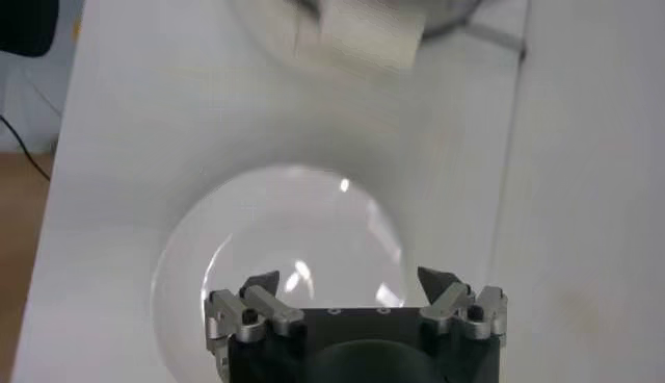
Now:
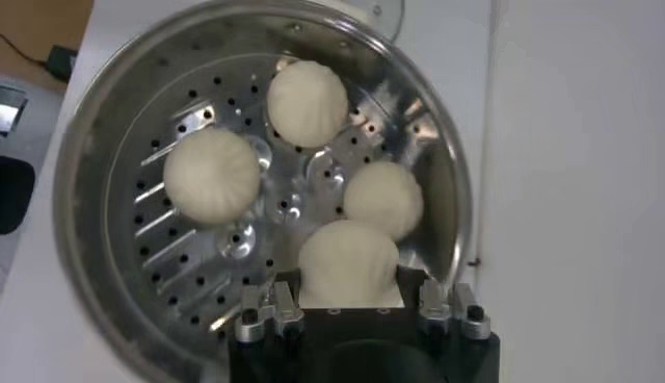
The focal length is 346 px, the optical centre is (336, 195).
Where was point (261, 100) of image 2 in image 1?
out of view
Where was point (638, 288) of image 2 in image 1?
out of view
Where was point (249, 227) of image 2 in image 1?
out of view
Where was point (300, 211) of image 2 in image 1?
out of view
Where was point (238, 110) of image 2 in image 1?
out of view
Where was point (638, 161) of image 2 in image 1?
out of view
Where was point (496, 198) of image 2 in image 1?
out of view
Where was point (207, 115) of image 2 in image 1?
out of view
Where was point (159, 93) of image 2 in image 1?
out of view
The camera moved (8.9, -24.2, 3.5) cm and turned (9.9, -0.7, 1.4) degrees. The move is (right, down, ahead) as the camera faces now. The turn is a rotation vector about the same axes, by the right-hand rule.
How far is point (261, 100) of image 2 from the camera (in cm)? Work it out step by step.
In image 1: out of view, so can't triangulate
Depth ≈ 31.4 cm
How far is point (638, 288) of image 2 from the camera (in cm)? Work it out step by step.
In image 1: out of view, so can't triangulate
Depth ≈ 33.3 cm
